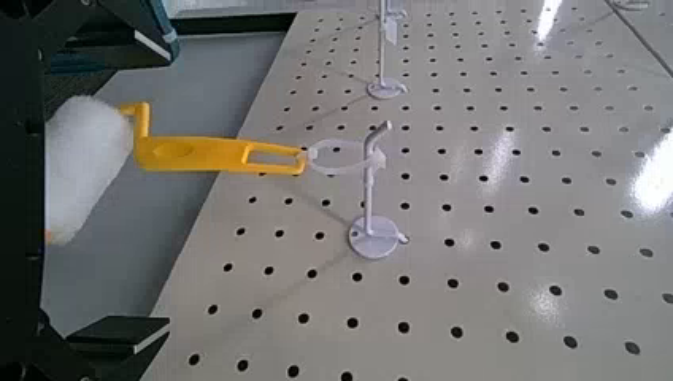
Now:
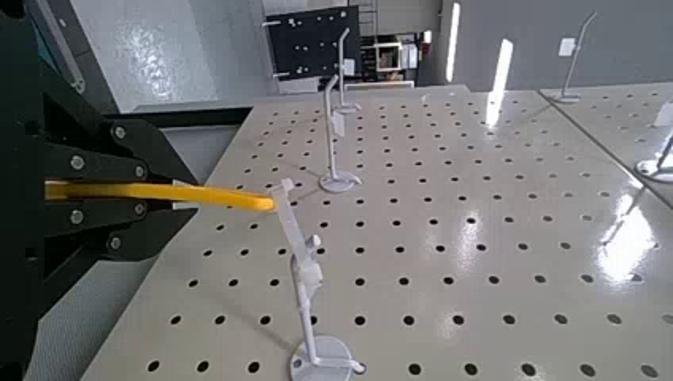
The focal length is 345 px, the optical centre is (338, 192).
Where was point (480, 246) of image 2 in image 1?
[515, 151]
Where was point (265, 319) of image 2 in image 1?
[326, 202]
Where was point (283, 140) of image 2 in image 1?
[330, 48]
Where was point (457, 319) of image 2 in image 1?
[488, 209]
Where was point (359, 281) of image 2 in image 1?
[405, 176]
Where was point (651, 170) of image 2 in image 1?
out of view
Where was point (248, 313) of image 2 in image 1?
[311, 197]
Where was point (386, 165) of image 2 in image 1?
[431, 75]
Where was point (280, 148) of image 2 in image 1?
[327, 56]
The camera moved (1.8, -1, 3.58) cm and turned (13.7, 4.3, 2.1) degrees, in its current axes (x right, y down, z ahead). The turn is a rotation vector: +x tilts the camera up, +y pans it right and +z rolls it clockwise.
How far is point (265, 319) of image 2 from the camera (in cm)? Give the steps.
Match in image 1: (326, 202)
Lens distortion: small
Corrected for the turn = (326, 202) rotated by (-13.7, -4.3, -2.1) degrees = (301, 288)
Shift in x = 301 - 265 = 36 px
Pixels from centre = 301 - 338 = -37 px
Depth = (focal length · move right - pixels from centre · move ahead) / shift = (345 · 1.8 - (-37) · 3.58) / 36 = (621 - (-132.46)) / 36 = 753.46 / 36 = 20.9 cm
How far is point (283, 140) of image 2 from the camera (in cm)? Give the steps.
Match in image 1: (330, 48)
Lens distortion: small
Corrected for the turn = (330, 48) rotated by (-13.7, -4.3, -2.1) degrees = (302, 138)
Shift in x = 302 - 283 = 19 px
Pixels from centre = 302 - 338 = -36 px
Depth = (focal length · move right - pixels from centre · move ahead) / shift = (345 · 1.8 - (-36) · 3.58) / 19 = (621 - (-128.88)) / 19 = 749.88 / 19 = 39.5 cm
